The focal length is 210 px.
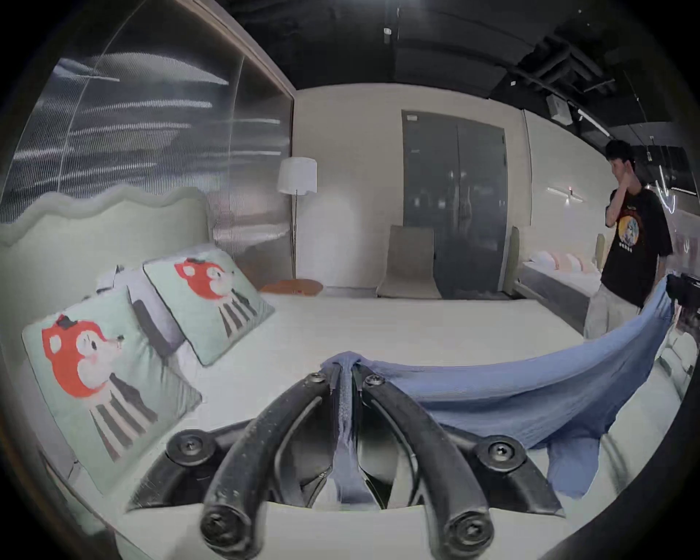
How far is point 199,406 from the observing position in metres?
0.354

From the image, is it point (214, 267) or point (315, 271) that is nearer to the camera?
point (214, 267)

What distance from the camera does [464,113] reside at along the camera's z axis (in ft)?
5.975

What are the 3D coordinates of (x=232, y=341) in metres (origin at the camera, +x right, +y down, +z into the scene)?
(-0.397, 0.206, 0.603)

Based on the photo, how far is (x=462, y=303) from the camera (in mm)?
935

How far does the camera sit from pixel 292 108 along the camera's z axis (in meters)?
2.034

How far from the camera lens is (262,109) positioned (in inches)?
57.49

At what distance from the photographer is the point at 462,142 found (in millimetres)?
1968

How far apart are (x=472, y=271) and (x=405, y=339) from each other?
7.550ft

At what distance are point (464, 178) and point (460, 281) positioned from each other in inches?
52.54

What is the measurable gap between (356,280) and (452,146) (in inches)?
82.93

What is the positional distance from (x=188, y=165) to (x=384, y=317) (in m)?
1.360

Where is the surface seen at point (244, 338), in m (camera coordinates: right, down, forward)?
(-0.380, 0.211, 0.664)

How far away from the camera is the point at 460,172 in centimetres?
209.5

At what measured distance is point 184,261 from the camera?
583 mm

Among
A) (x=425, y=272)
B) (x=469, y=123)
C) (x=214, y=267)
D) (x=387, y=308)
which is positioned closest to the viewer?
(x=214, y=267)

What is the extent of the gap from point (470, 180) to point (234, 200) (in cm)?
257.2

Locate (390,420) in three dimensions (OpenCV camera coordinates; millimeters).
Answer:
(15, 52, 64)

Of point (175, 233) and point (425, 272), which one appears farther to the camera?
point (425, 272)

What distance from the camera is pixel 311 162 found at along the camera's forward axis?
5.300 ft

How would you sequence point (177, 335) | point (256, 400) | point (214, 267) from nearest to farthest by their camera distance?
1. point (256, 400)
2. point (177, 335)
3. point (214, 267)

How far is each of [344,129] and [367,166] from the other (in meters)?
0.568

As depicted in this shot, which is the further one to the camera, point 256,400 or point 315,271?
point 315,271
